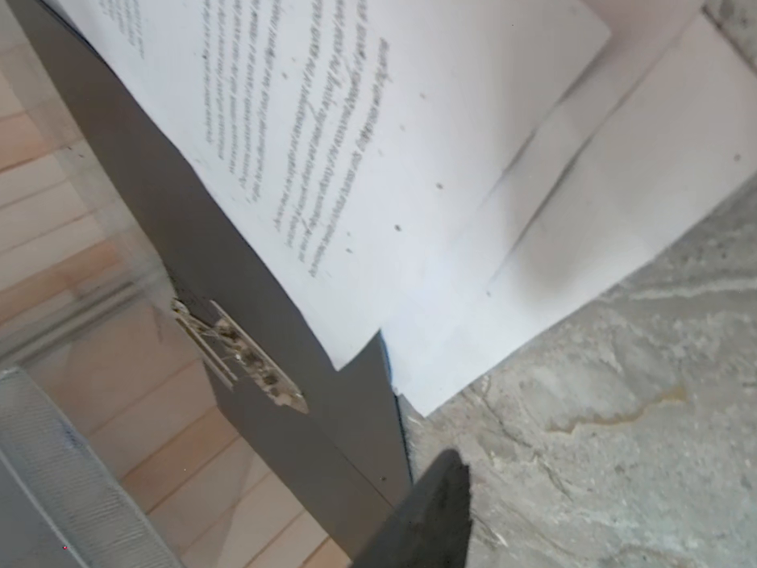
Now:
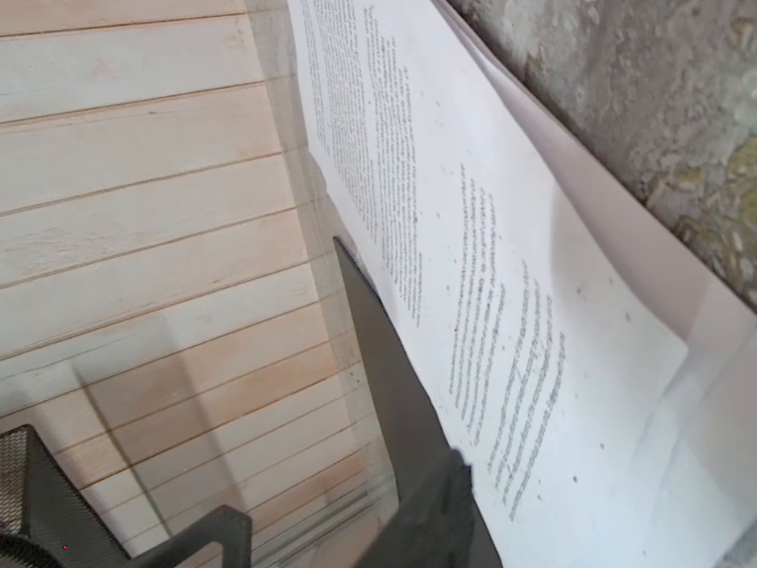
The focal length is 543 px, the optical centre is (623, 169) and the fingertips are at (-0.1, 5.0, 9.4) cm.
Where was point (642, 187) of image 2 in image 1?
out of view
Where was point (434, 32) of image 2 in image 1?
out of view
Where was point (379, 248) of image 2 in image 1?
out of view
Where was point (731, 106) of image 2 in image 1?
out of view
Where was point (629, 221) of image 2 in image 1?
out of view
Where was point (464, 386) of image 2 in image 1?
[229, 132]
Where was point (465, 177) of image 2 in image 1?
out of view
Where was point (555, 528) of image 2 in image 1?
[370, 280]
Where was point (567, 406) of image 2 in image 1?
[388, 143]
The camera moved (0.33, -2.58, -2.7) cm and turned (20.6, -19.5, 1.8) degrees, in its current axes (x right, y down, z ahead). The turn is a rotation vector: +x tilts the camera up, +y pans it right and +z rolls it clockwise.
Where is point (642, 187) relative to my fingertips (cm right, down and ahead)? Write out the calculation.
In image 1: out of view, so can't triangulate
Depth by eye ≈ 10.4 cm
Right of the camera = (x - centre x) * depth / focal length = (642 - 623) * 10.4 / 543 = 0.4 cm
Down from the camera = (y - centre y) * depth / focal length = (187 - 169) * 10.4 / 543 = 0.3 cm
Offset = (right, down, depth) - fingertips = (0.4, 0.3, 10.4) - (-0.1, 5.0, 9.4) = (0.5, -4.7, 1.0) cm
Would closing now pinch that exact spot? no
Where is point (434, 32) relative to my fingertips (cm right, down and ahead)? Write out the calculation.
In image 1: out of view, so can't triangulate
Depth by eye ≈ 15.4 cm
Right of the camera ≈ -5.3 cm
Down from the camera ≈ -3.6 cm
Offset = (right, down, depth) - fingertips = (-5.3, -3.6, 15.4) - (-0.1, 5.0, 9.4) = (-5.2, -8.6, 6.0) cm
Would closing now pinch that exact spot? no
